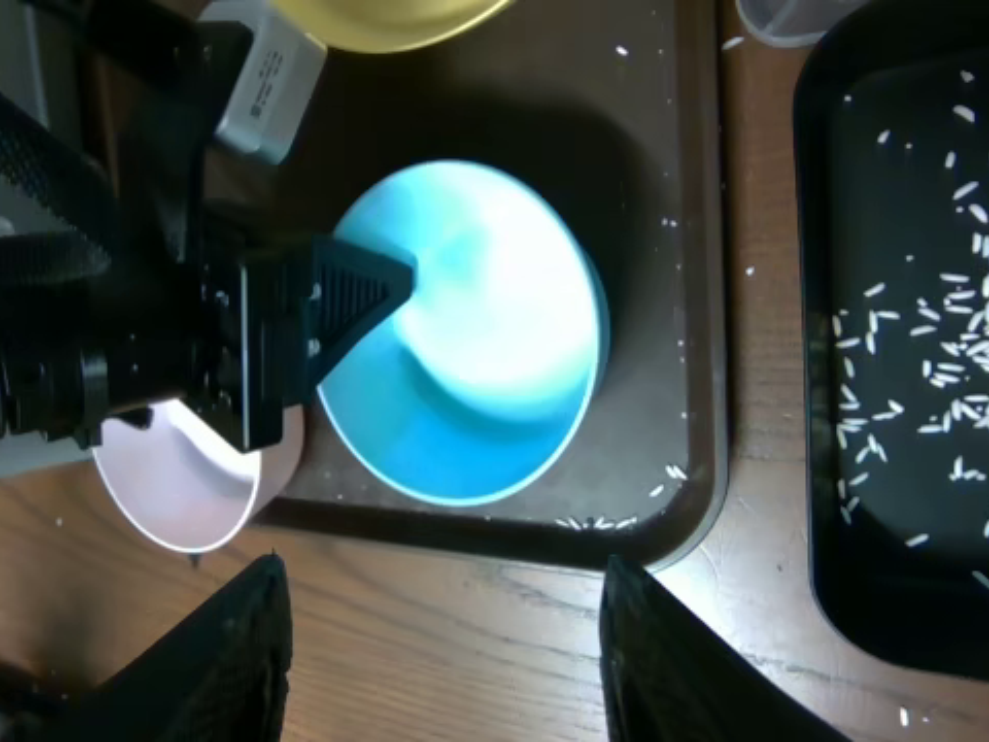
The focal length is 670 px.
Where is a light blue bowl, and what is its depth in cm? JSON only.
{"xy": [458, 392], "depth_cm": 27.7}
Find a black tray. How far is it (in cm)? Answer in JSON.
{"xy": [903, 598], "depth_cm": 21.9}
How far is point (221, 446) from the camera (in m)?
0.36
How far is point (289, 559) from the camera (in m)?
0.36
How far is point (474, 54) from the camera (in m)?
0.26
